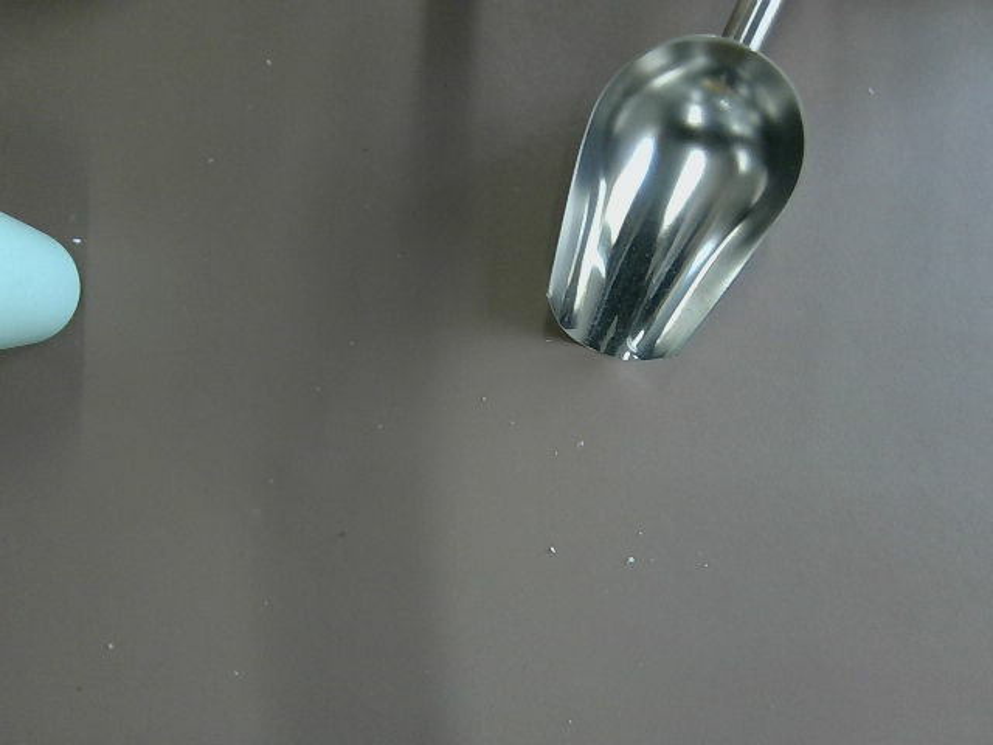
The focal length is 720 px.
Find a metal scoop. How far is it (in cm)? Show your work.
Pixel: (691, 154)
Opposite edges: (584, 141), (783, 207)
Size in pixels = √((783 - 584)² + (207 - 141)²) = 210 px
Actual size ≈ 9.5 cm
Distance = focal length × actual size / size in pixels = 720 × 9.5 / 210 = 32.6 cm
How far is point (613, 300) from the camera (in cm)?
34.2
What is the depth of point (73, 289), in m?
0.36
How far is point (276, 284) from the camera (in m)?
0.36
